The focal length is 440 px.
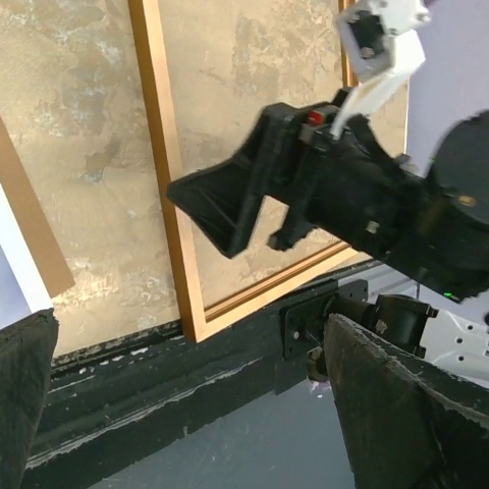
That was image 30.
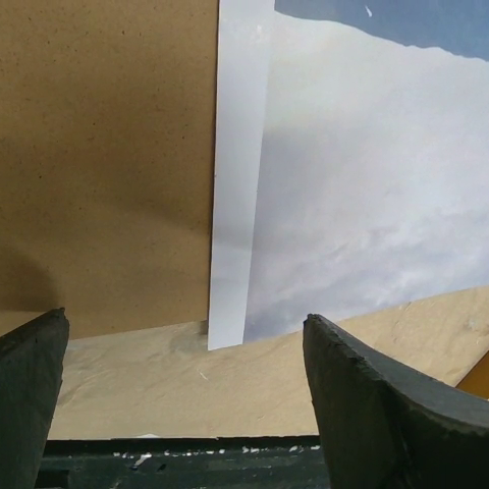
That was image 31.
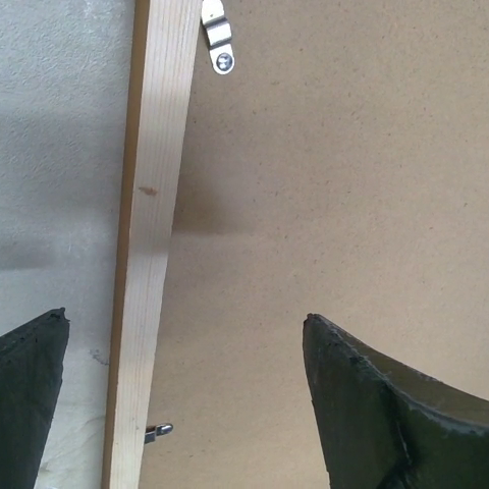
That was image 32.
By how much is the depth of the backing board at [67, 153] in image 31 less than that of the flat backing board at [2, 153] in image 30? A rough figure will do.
0.18 m

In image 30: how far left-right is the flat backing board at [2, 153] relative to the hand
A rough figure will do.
left 0.14 m

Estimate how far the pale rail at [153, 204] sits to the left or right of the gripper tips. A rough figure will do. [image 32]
left 0.01 m

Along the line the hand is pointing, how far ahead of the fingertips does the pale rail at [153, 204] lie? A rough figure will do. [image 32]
roughly 0.03 m

